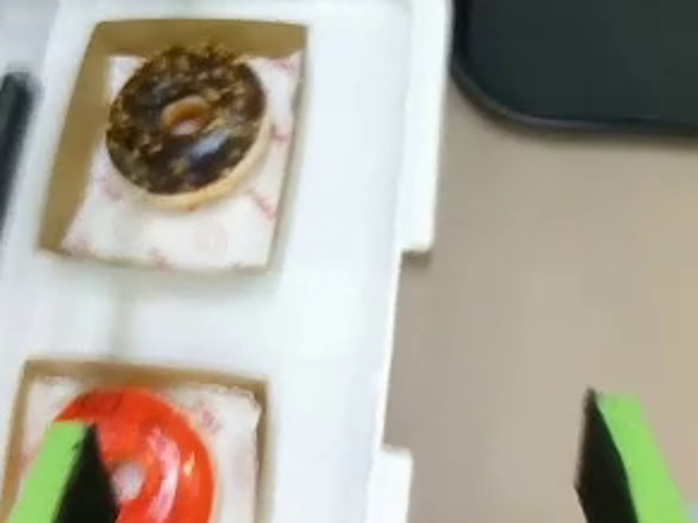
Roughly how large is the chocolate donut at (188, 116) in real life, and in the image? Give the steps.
True span: about 9.0 cm
Opposite edges: (130, 182), (247, 65)
Span in pixels = sqrt((247 - 130)^2 + (182 - 65)^2) = 165 px
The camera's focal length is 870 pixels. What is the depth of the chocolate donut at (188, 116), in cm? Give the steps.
Depth = focal length * true span / span in pixels = 870 * 9.0 / 165 = 47.5 cm
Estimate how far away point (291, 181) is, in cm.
46.8
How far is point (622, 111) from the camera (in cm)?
45.7
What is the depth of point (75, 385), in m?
0.426
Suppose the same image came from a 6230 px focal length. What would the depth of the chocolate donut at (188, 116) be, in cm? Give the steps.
Depth = focal length * true span / span in pixels = 6230 * 9.0 / 165 = 339.8 cm
